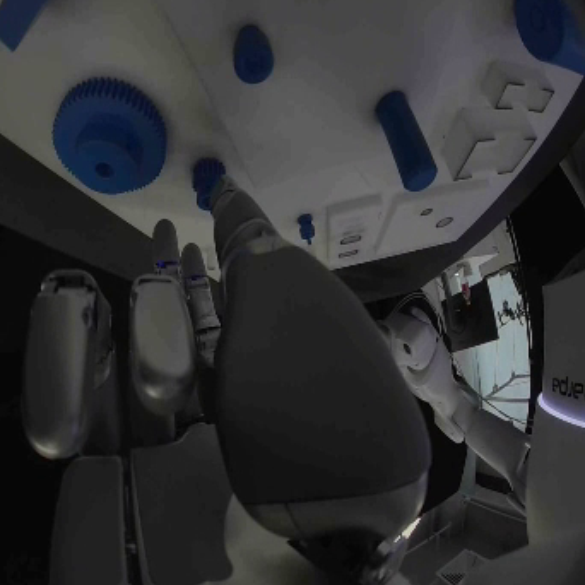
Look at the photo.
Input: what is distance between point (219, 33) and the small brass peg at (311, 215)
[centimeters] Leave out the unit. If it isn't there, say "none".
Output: none
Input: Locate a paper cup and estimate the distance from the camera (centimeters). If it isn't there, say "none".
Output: none
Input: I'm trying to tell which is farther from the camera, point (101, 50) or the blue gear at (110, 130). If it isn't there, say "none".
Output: blue gear at (110, 130)
